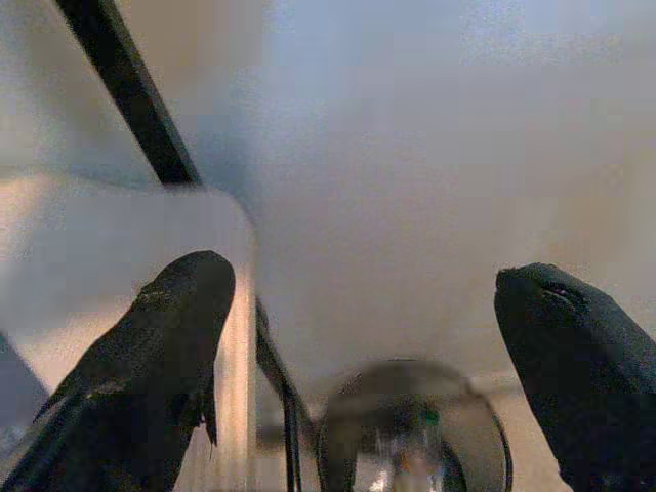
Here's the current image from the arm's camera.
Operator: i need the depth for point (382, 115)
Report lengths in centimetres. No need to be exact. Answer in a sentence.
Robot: Looking through the camera, point (382, 115) is about 32 cm away.
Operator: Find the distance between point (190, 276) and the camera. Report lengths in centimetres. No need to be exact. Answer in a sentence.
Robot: The estimated depth of point (190, 276) from the camera is 9 cm.
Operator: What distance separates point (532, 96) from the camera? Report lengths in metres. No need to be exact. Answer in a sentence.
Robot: The camera is separated from point (532, 96) by 0.34 m.
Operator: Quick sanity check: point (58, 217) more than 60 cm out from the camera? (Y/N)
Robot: N
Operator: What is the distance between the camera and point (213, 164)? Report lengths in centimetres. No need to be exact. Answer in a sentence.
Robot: The distance between the lens and point (213, 164) is 32 cm.
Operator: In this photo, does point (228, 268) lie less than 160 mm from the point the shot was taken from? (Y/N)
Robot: Y
